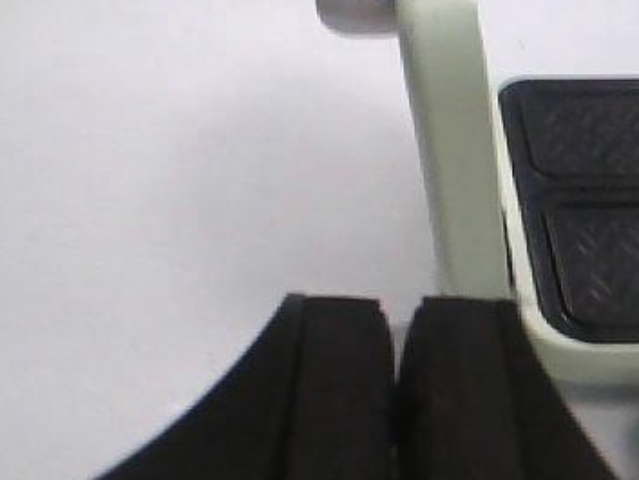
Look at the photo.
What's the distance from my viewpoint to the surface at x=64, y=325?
548 mm
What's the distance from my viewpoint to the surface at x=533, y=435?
88 mm
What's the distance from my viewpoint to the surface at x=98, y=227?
613 mm
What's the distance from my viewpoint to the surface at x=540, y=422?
90 mm
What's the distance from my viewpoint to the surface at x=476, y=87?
330 mm
